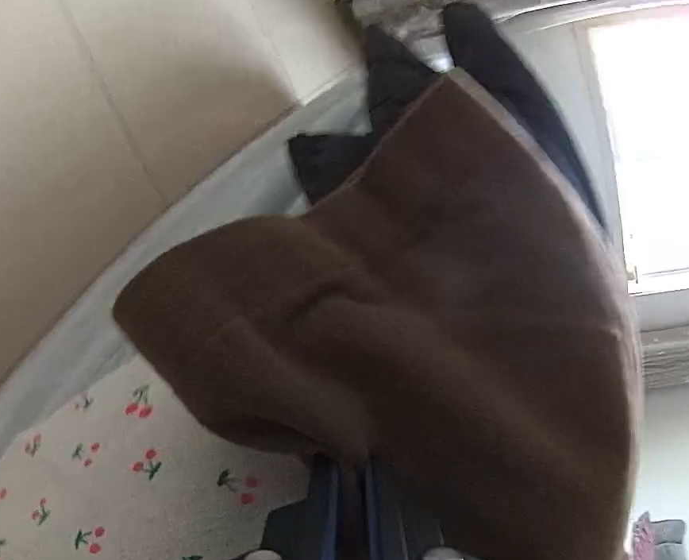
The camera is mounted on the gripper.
(1) Quick one: pixel column 670, row 152 or pixel column 278, row 399, which is farther out from the camera?
Solution: pixel column 670, row 152
(2) dist pixel column 670, row 152 to pixel column 506, row 26? (Unit: cm)
Solution: 95.3
(3) Depth-wise, pixel column 618, row 173 or pixel column 390, row 496: which comes first?
Solution: pixel column 390, row 496
(4) Please report the distance between the lens and pixel column 522, row 507. (Unit: cm)
Solution: 10.6
(5) Which lies at the greater depth: pixel column 461, row 519 or pixel column 506, row 26?
Solution: pixel column 506, row 26
